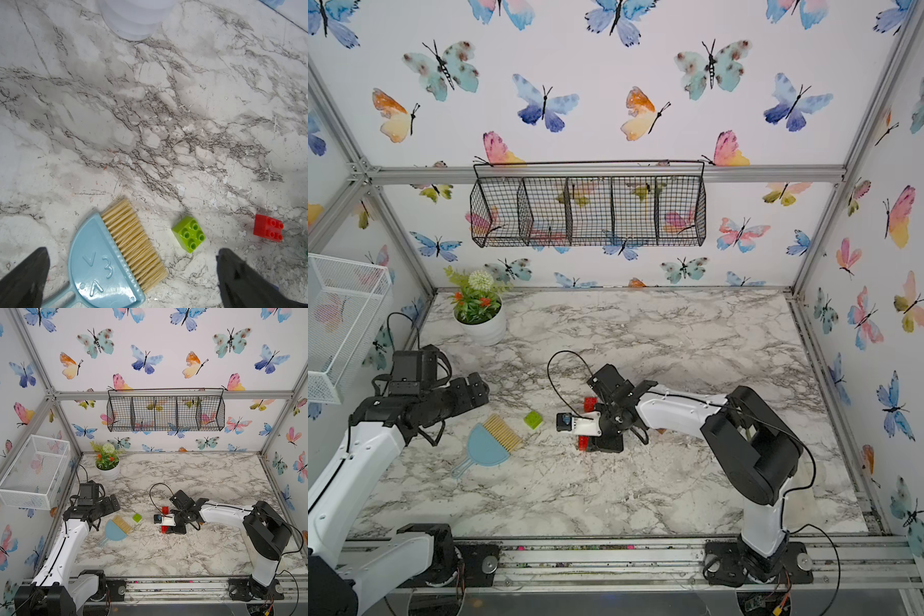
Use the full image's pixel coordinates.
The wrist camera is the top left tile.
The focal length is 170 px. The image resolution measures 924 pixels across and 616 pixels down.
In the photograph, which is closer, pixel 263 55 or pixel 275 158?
pixel 275 158

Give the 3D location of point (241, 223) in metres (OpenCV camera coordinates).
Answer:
(0.137, 0.104, 0.297)

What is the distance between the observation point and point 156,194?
0.25m

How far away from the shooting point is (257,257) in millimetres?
300

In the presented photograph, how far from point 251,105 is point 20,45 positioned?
37.5cm

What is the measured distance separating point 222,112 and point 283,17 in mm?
280

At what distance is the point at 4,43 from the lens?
0.20 metres

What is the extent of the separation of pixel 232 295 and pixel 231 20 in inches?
16.37

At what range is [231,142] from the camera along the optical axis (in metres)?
0.31

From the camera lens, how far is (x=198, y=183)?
0.914 ft

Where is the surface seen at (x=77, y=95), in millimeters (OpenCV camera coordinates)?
(-106, -75, 227)

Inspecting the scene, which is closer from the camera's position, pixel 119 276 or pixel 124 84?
pixel 119 276

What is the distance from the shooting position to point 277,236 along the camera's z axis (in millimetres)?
290

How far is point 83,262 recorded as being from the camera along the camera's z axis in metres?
0.20

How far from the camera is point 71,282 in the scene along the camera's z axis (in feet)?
0.62

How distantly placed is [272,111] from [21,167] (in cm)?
42.4
